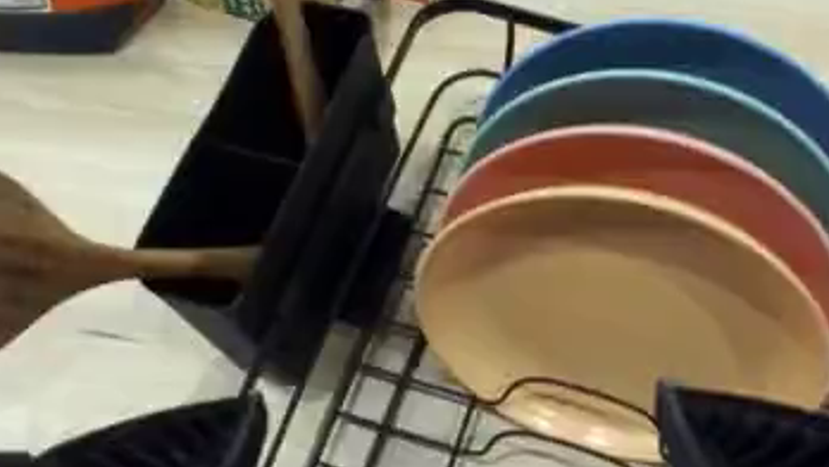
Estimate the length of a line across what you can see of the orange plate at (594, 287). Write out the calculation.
True span ≈ 17.2 cm
Edge pixels: (421, 258), (824, 383)
Apparent span = √((824 - 421)² + (383 - 258)²) = 422 px
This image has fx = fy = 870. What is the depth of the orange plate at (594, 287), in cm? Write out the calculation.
Distance from the camera = focal length × true span / apparent span = 870 × 17.2 / 422 = 35.5 cm
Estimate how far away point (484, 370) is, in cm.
42.9
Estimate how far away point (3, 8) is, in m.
0.518
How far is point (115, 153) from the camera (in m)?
0.521
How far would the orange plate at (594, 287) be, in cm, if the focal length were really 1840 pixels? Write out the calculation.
Distance from the camera = focal length × true span / apparent span = 1840 × 17.2 / 422 = 75.0 cm
